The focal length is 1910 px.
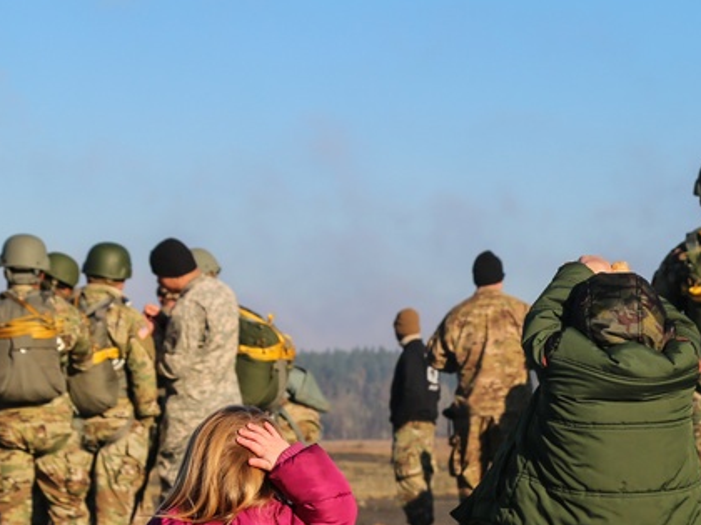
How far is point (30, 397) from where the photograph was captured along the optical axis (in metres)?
12.8

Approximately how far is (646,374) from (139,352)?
8.04m

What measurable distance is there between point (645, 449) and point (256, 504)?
1.36 metres

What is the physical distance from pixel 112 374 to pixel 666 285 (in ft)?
13.2

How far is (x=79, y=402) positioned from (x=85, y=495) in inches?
27.6

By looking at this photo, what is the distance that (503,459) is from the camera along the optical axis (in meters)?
5.96

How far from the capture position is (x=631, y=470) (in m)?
5.70

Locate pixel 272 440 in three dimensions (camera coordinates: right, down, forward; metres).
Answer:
(-0.20, 0.47, 5.02)

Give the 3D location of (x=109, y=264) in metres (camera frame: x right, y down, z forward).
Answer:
(-1.74, 0.02, 13.95)

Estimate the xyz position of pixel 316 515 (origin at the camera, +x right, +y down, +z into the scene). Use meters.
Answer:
(-0.09, 0.66, 4.96)

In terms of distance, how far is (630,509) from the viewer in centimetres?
562

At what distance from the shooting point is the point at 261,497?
16.6 ft

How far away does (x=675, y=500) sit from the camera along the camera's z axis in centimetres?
571

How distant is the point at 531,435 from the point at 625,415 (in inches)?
11.9

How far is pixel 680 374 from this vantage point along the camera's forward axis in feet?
19.2

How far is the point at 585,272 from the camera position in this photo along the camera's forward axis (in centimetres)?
624

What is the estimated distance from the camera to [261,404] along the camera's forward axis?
49.6 ft

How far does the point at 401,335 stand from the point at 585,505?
562 inches
